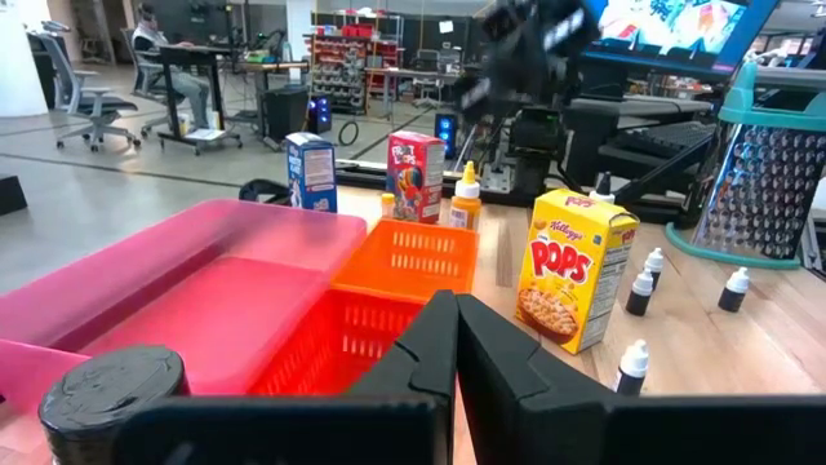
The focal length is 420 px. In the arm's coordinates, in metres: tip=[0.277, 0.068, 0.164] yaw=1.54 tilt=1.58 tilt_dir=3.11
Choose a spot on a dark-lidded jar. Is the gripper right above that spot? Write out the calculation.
Dark-lidded jar: pixel (110, 388)
Going straight down, the gripper lands: below the image
Gap right in the image ≈ -0.119 m
Gap up in the image ≈ 0.026 m
Image right, in the arm's axes = (cos(yaw), sin(yaw)) = (cos(1.54), sin(1.54)) = (0.031, 1.000)
Image up, in the arm's axes = (-sin(yaw), cos(yaw)) = (-1.000, 0.031)
Move = gap right * image right + gap up * image up = -0.119 * (0.031, 1.000) + 0.026 * (-1.000, 0.031) = (-0.030, -0.118) m
Goal = tip + move = (0.277, 0.068) + (-0.030, -0.118) = (0.247, -0.050) m
Length of the move = sqrt((-0.030)^2 + (-0.118)^2) = 0.122 m
Lined up (within 0.02 m)? 0.122 >= 0.02, so no
